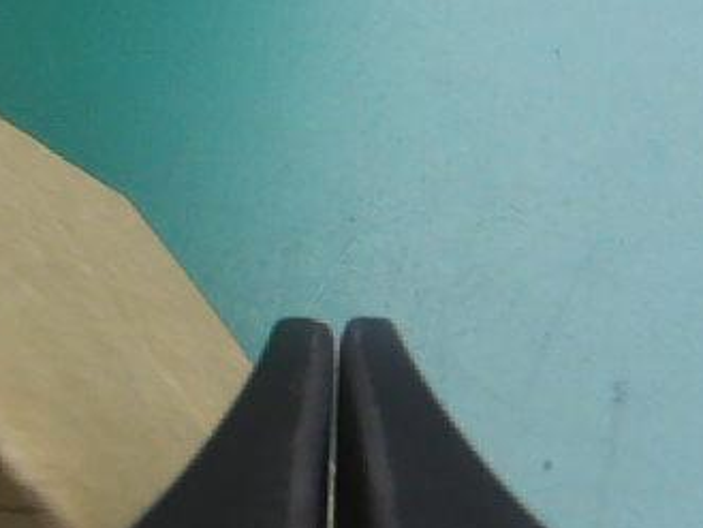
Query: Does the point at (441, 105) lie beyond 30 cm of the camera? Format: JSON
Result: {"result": true}
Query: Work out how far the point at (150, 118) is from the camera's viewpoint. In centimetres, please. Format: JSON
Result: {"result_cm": 44.4}
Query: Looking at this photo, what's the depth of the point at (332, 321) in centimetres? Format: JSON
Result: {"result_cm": 41.2}
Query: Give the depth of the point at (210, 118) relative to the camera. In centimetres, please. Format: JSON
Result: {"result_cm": 44.3}
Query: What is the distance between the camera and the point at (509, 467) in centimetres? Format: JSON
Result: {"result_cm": 39.3}
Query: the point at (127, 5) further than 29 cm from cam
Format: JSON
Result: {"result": true}
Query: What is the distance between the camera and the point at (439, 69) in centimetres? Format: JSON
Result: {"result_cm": 44.9}
